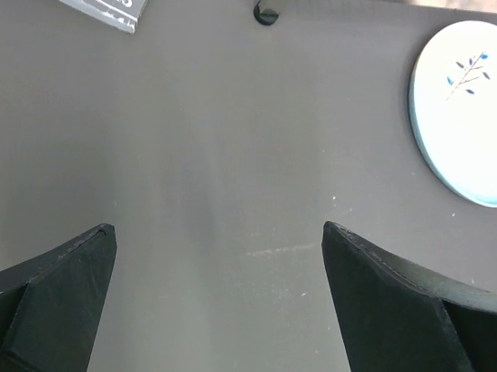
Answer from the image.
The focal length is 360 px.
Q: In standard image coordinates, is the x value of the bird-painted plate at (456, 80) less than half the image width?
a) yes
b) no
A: b
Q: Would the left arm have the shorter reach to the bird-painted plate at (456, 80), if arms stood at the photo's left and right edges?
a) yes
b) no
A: b
